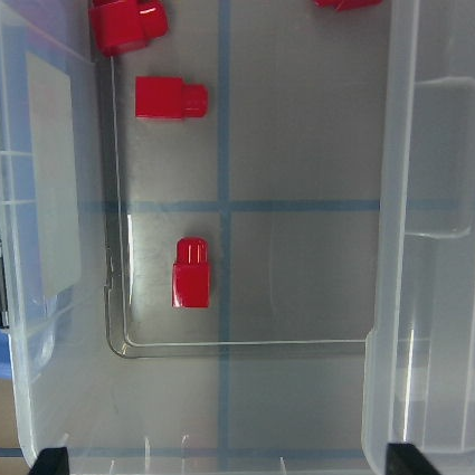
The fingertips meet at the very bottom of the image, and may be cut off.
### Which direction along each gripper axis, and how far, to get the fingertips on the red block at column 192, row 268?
left by 0.7 cm, up by 2.8 cm and forward by 27.5 cm

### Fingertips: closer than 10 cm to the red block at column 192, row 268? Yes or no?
no

